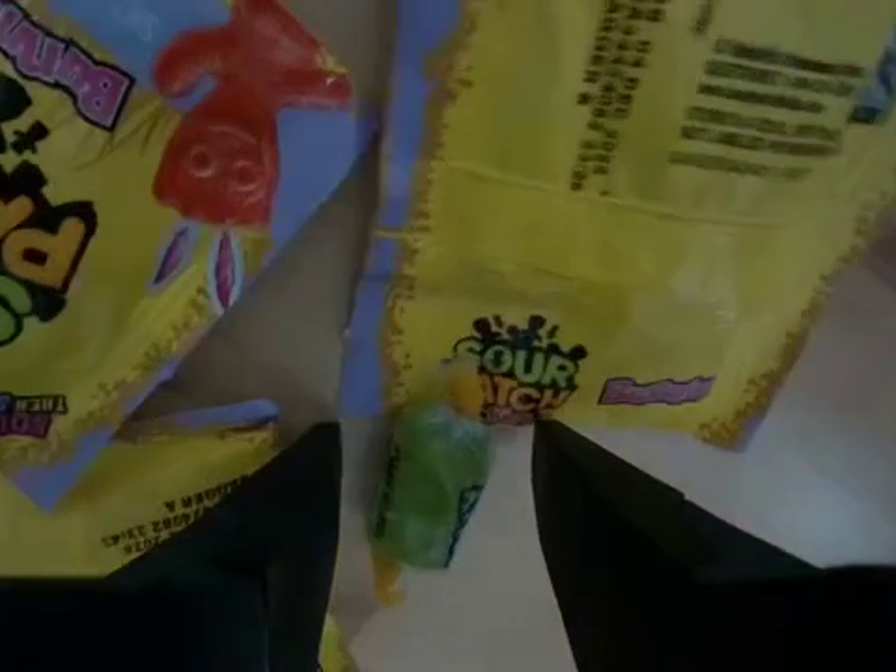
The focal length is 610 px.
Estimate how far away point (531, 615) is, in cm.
13.4
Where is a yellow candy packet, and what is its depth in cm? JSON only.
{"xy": [656, 150], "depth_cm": 8.3}
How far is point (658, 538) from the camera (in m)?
0.066
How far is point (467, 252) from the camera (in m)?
0.089
